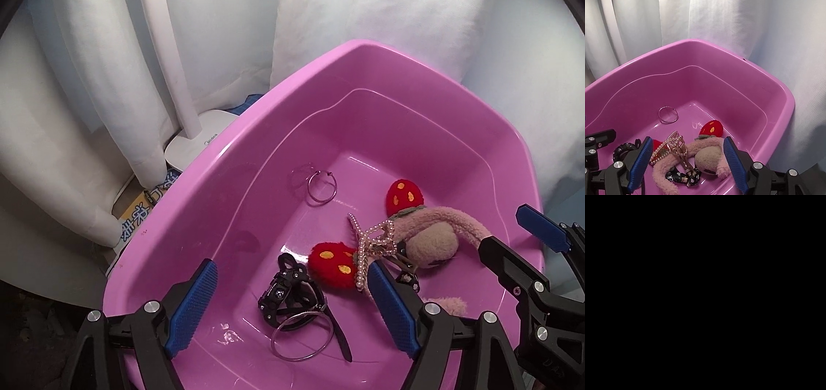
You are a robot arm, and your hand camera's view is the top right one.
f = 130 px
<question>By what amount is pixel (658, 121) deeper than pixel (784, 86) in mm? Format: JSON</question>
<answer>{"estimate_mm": 145}</answer>
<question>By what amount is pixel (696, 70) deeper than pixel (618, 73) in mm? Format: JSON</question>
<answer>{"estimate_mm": 115}</answer>
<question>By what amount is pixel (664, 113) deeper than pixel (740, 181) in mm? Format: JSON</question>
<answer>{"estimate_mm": 257}</answer>
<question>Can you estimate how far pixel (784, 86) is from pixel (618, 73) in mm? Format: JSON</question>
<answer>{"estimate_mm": 278}</answer>
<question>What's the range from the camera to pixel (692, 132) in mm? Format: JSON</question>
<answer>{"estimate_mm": 310}</answer>
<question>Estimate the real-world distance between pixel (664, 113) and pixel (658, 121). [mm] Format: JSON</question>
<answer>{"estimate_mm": 28}</answer>
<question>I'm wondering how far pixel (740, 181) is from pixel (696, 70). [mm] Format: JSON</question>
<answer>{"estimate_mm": 267}</answer>
